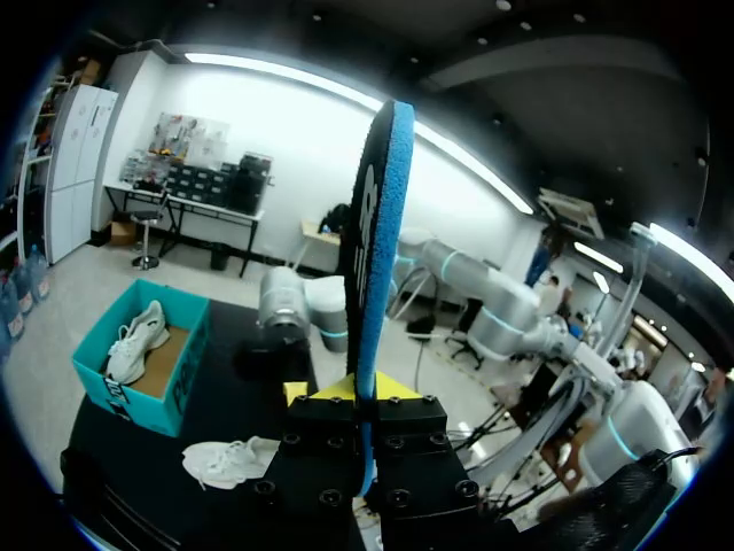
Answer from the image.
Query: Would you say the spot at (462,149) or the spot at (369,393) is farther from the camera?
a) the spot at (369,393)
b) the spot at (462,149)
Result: b) the spot at (462,149)
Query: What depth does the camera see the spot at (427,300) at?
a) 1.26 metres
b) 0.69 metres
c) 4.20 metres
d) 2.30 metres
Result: c) 4.20 metres
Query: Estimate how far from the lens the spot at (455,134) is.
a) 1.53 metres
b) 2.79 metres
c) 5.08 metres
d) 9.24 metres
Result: b) 2.79 metres
